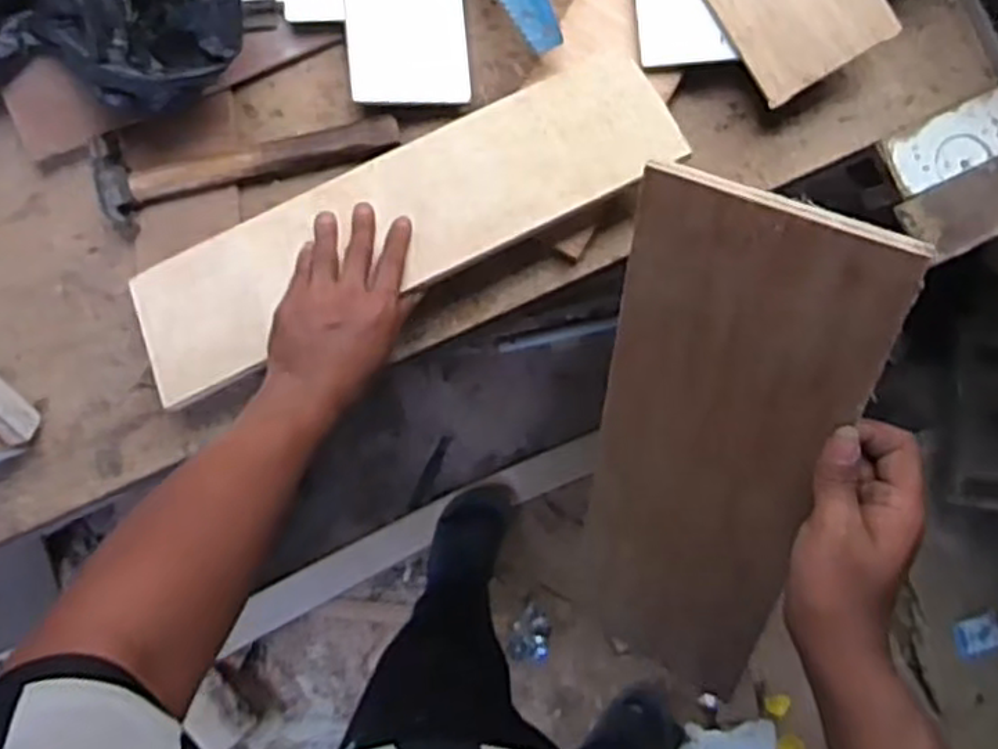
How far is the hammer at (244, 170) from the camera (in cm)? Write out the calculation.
Opposite edges: (102, 212), (391, 117)
Actual size parallel to the image plane ≈ 26.0 cm
Size in pixels = √((391 − 102)² + (212 − 117)²) = 304 px
Focal length ≈ 880 px
Depth = focal length × actual size / size in pixels = 880 × 26.0 / 304 = 75.3 cm
